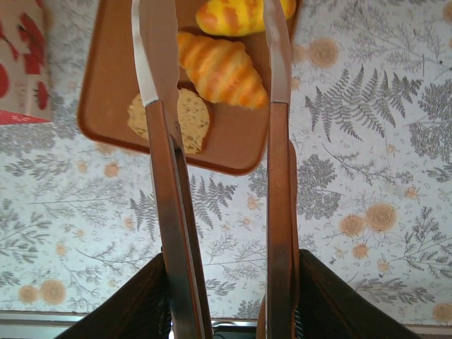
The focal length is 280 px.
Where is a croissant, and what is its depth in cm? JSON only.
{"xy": [223, 75], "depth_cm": 33.1}
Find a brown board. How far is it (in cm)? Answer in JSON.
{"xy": [237, 134], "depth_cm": 37.9}
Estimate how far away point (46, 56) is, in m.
0.40
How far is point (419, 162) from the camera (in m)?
0.37
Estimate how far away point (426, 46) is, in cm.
35.9
